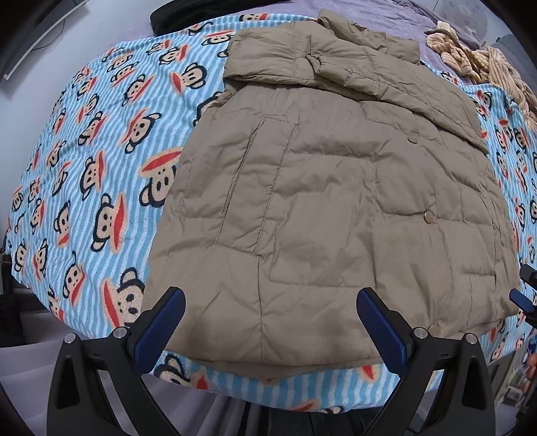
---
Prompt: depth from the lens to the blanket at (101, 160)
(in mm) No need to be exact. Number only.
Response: 239

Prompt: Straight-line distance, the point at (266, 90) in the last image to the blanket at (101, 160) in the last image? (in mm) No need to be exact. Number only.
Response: 277

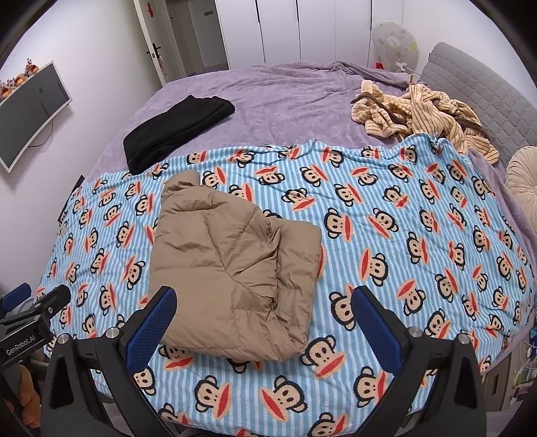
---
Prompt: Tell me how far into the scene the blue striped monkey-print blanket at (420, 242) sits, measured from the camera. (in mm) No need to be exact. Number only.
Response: 381

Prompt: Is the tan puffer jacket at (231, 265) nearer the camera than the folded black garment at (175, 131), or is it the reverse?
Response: tan puffer jacket

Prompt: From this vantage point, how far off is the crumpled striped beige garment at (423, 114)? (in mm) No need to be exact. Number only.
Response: 501

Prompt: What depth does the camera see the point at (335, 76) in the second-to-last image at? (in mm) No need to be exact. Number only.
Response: 209

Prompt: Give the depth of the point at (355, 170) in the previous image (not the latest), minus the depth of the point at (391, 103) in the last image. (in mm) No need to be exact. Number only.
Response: -445

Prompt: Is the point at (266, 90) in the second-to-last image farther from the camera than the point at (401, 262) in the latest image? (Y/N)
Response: N.

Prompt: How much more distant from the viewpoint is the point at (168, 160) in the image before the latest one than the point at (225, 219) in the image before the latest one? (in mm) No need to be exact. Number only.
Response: 41

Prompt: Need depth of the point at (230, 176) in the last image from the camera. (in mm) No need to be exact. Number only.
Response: 497

